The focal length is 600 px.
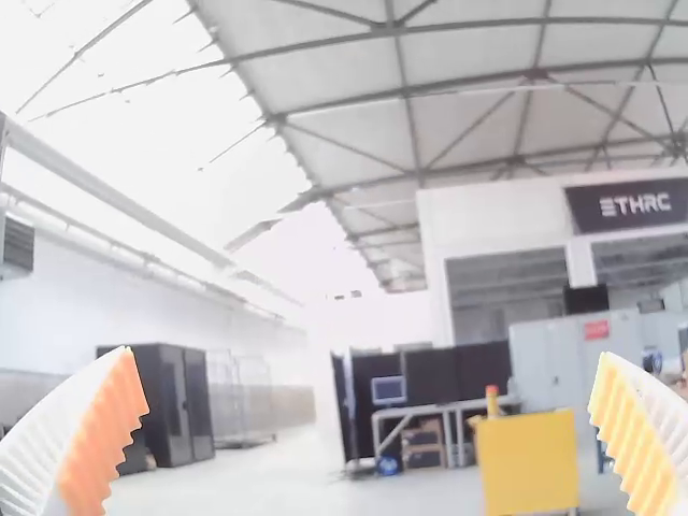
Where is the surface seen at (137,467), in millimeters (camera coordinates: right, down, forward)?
(-3222, 2733, 7177)

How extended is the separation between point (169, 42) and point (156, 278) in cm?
532.3

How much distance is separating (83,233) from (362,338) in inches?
202.77

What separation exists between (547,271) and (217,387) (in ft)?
18.618

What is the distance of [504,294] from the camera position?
873.9cm

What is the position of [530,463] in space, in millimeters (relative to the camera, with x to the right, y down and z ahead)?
(1160, 1416, 3967)

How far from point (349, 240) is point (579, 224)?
4.395 meters

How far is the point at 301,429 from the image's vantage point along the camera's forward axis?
11.570 meters

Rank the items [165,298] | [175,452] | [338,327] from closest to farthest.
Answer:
[175,452]
[165,298]
[338,327]

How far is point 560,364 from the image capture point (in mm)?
7569

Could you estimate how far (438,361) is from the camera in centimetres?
835.4

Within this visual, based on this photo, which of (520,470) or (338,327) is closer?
(520,470)

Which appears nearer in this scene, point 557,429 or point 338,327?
point 557,429

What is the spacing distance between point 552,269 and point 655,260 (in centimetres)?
162.0

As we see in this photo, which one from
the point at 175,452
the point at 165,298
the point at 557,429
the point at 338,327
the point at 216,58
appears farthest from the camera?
the point at 338,327

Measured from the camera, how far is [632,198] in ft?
25.642

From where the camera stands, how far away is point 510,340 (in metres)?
8.018

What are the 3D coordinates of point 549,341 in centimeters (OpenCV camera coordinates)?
(244.9, 99.2, 776.6)

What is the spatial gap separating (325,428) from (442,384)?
3068mm

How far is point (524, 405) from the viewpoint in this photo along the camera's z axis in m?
7.564

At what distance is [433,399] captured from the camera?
26.776 ft

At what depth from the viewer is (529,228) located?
8.421 meters
